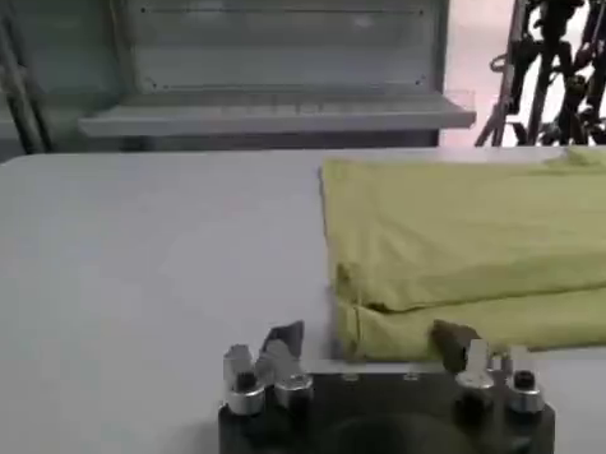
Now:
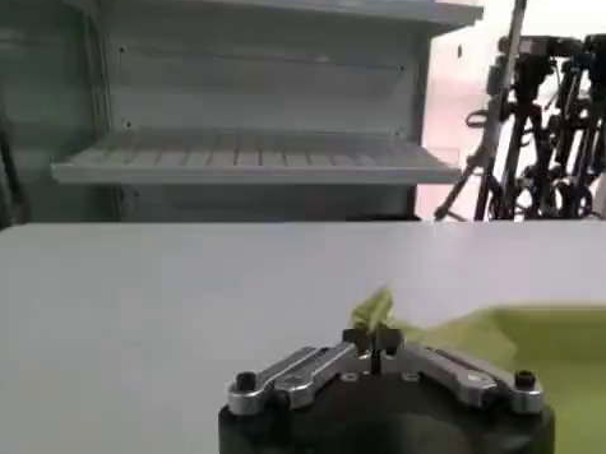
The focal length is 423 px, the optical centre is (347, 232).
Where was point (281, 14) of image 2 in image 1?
out of view
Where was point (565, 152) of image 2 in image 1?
[599, 93]
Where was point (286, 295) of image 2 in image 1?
[251, 204]
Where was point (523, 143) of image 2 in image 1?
[548, 83]
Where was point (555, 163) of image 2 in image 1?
[586, 106]
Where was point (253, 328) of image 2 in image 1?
[211, 227]
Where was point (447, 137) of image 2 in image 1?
[472, 84]
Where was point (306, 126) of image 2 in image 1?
[325, 79]
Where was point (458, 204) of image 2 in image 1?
hidden
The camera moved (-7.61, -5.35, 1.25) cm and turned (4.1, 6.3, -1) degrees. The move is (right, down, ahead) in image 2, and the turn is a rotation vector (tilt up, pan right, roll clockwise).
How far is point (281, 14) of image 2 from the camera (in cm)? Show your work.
Match in image 1: out of view, so can't triangulate
Depth by eye ≈ 114.8 cm
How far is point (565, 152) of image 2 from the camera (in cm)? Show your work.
Match in image 1: (599, 93)
Lens distortion: small
Without the rotation = (599, 93) rotated by (-4.1, -6.3, 1) degrees = (537, 136)
Disparity in x = 537 − 565 = -28 px
Pixels from centre = 537 − 347 = 190 px
Depth = (focal length × move right − pixels from centre × move ahead) / disparity = (423 × (-7.61) − 190 × 1.25) / (-28) = (-3219.03 − 237.5) / (-28) = -3456.53 / (-28) = 123.4 cm
